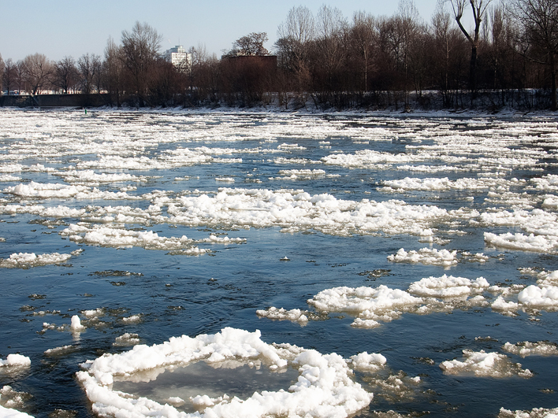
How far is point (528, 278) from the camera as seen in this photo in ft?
27.8

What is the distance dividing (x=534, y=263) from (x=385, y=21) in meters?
71.1

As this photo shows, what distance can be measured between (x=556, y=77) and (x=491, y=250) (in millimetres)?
41568

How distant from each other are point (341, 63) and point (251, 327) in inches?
2259

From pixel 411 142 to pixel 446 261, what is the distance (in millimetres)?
18921

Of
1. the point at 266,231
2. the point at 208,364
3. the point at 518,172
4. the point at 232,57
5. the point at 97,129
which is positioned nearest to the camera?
the point at 208,364

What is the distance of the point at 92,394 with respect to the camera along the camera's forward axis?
501 cm

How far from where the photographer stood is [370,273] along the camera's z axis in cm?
853

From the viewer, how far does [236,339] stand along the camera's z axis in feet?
20.0

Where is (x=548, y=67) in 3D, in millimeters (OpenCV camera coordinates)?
(18237, -9722, 47151)

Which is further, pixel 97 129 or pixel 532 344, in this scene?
pixel 97 129

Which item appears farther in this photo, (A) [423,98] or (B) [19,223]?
(A) [423,98]

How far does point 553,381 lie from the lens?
222 inches

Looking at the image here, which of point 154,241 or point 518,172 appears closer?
point 154,241

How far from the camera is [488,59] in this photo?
53870mm

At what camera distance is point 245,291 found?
25.5ft

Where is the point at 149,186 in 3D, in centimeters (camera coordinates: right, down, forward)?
(-312, -55, 1565)

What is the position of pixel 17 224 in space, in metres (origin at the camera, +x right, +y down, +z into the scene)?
(-4.60, 0.28, 11.25)

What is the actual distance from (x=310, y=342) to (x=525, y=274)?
12.0ft

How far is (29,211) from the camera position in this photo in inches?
488

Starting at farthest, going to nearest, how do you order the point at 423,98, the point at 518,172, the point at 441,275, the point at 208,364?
the point at 423,98, the point at 518,172, the point at 441,275, the point at 208,364

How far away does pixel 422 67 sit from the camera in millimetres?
56787

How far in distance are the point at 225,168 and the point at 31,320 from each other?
1277cm
